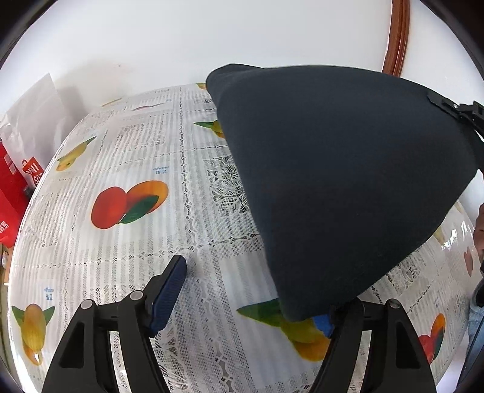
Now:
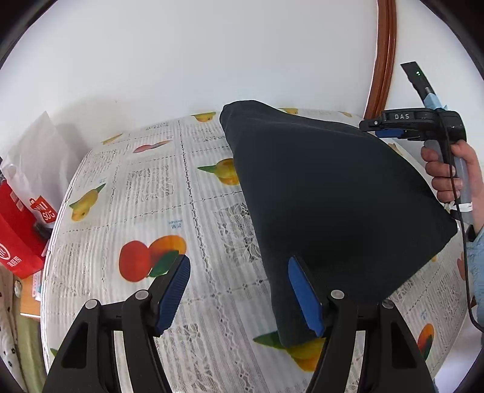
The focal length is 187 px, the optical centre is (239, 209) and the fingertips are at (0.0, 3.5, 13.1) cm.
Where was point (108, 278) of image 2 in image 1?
[77, 226]
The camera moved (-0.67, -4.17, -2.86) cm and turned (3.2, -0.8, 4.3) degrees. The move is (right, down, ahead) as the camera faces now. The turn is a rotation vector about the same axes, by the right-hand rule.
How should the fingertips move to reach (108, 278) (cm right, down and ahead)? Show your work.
In image 1: (77, 226)
Lens distortion: too large to triangulate
Depth ~ 15.8 cm
Right of the camera ~ -14.5 cm
Down from the camera ~ 7.7 cm
From the fingertips = (right, down, depth) - fingertips = (-14.5, 7.7, 15.8) - (0.0, 3.5, 13.1) = (-14.5, 4.2, 2.7) cm
Would the fingertips close on that exact spot? no
